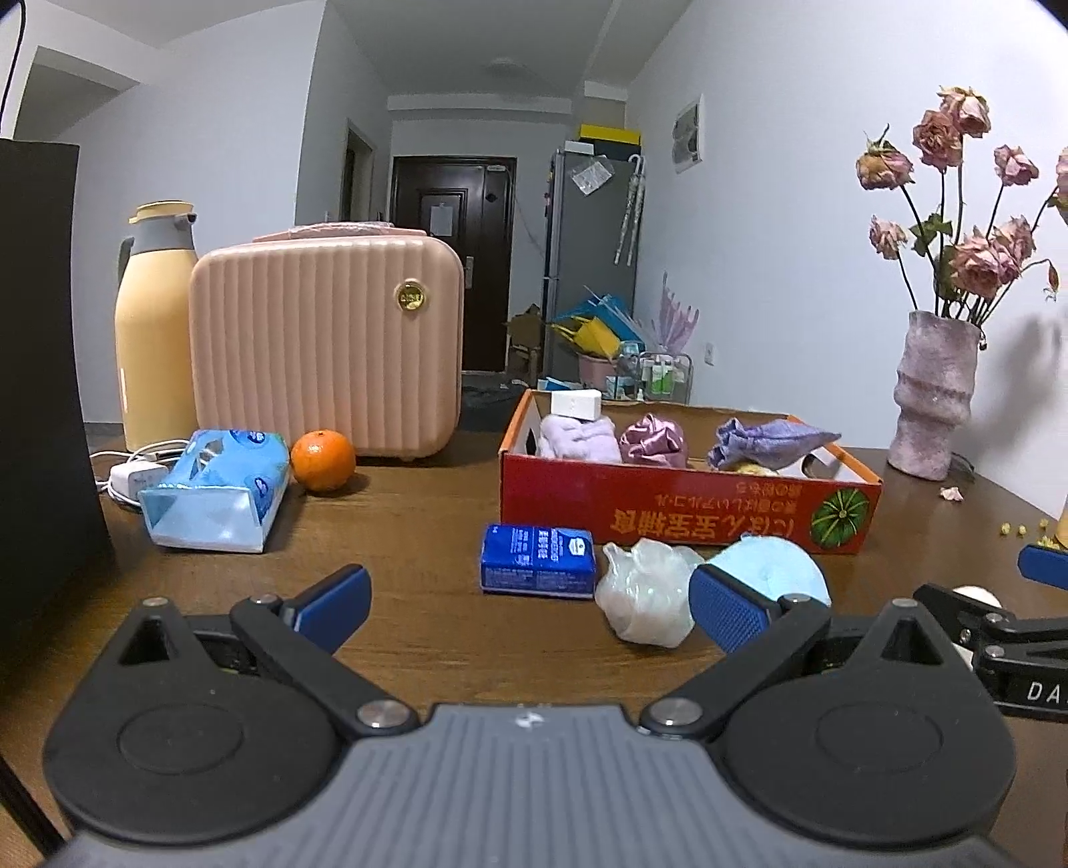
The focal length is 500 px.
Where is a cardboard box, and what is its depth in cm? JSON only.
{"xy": [821, 501], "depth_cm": 35.1}
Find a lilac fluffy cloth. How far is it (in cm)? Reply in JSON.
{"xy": [565, 438], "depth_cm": 38.3}
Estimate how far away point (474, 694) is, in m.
0.23
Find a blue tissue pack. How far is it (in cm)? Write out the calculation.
Pixel: (535, 561)
Endpoints: (481, 557), (596, 565)
Size in pixels = sqrt((596 - 481)^2 + (565 - 557)^2) = 115 px
Real size: about 7.2 cm
Depth = focal length * real size / size in pixels = 500 * 7.2 / 115 = 31.3 cm
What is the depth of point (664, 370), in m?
1.93
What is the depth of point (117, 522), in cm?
32.8
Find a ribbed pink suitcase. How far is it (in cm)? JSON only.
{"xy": [335, 326], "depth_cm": 44.9}
